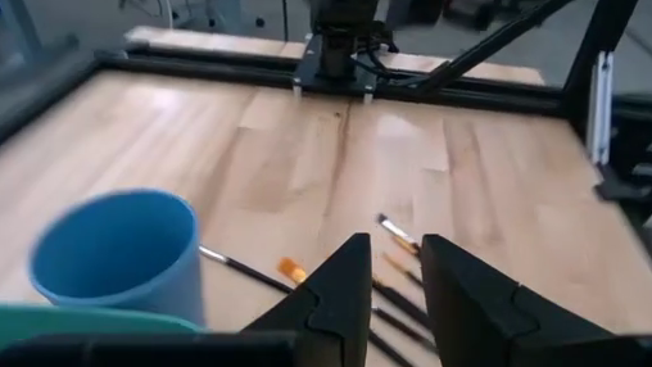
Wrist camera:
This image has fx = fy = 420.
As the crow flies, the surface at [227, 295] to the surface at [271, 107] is 31.7cm.
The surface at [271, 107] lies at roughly 60.1cm from the camera.
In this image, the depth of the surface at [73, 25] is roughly 293.7cm.
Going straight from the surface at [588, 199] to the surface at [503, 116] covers 19.3cm.
